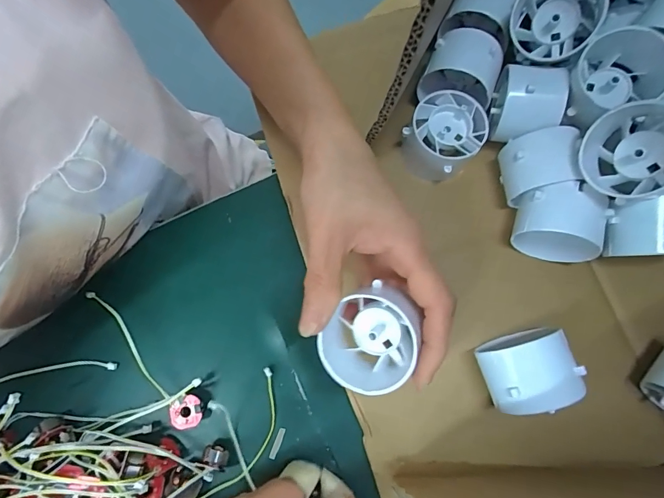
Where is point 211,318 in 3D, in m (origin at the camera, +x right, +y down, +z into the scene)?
(-0.085, 0.049, 0.273)

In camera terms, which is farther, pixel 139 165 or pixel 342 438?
pixel 342 438

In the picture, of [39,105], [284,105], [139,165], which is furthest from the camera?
[284,105]

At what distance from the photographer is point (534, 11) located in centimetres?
25.1

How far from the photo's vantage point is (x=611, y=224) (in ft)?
0.78

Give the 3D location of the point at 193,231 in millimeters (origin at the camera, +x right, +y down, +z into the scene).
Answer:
(-101, -13, 284)

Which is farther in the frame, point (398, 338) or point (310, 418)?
point (310, 418)

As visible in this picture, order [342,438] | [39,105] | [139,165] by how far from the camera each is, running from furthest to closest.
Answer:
[342,438]
[139,165]
[39,105]

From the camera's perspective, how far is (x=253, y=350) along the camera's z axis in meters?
0.27

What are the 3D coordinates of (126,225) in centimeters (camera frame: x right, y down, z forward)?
(-11.9, -1.3, 22.6)

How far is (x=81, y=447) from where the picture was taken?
0.747ft

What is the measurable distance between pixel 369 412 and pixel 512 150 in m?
0.19

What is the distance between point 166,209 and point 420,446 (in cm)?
23.0

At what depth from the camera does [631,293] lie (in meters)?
0.26

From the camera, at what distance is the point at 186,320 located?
27.2cm

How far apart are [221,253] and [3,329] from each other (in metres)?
0.13

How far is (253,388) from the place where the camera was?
0.852 ft

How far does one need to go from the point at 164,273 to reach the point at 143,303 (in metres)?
0.02

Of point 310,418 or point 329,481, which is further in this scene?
point 310,418

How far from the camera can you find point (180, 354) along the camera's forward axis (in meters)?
0.26

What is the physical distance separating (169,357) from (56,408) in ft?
0.26

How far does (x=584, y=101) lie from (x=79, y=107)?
0.27 m

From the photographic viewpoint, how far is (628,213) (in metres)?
0.23
